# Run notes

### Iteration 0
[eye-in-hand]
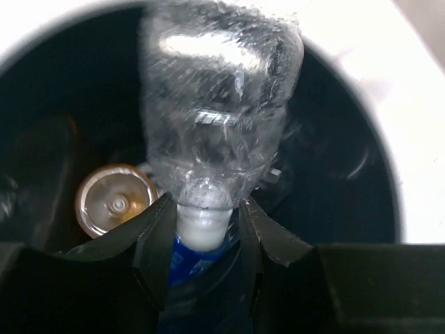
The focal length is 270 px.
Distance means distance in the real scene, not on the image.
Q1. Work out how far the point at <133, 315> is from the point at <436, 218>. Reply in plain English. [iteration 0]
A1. roughly 52.2 centimetres


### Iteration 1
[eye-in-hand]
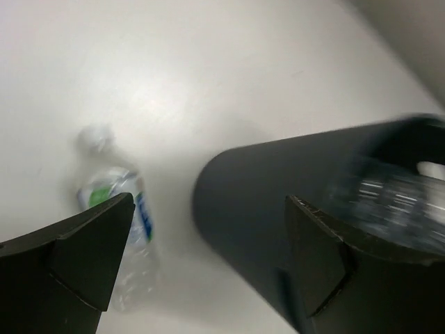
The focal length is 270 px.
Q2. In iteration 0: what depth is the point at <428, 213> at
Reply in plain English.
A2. Close to 43.3 centimetres.

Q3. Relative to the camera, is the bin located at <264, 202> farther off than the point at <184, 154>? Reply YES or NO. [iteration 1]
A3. NO

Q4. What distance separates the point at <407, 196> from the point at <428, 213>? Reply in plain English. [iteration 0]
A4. Close to 4.7 centimetres.

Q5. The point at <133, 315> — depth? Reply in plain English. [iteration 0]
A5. It's roughly 7.9 centimetres from the lens.

